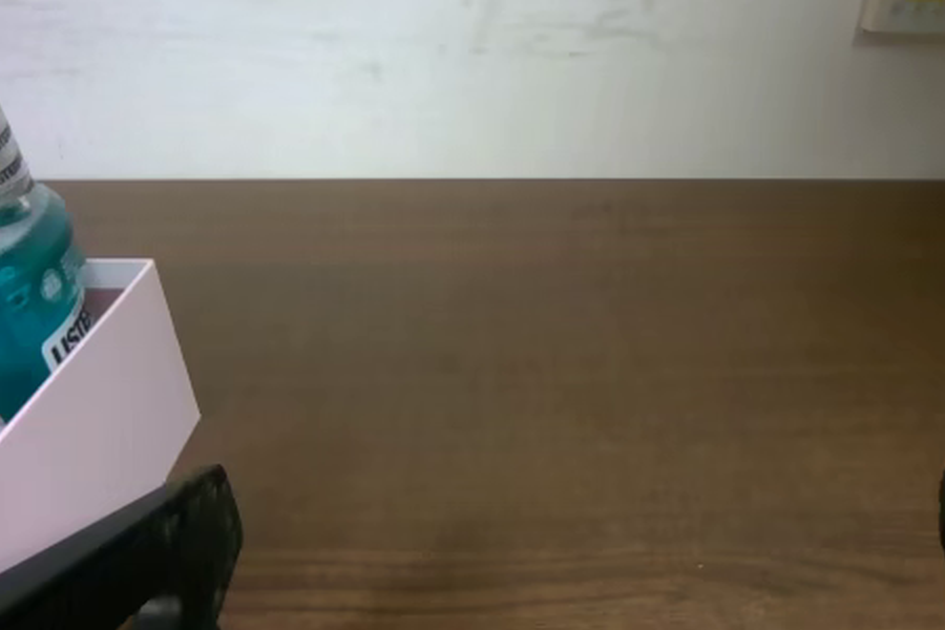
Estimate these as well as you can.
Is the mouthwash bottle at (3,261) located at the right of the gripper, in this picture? nope
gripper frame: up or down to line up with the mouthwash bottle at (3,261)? down
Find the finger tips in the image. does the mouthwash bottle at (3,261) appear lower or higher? higher
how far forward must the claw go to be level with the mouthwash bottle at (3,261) 13.1 cm
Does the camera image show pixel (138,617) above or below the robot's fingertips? below
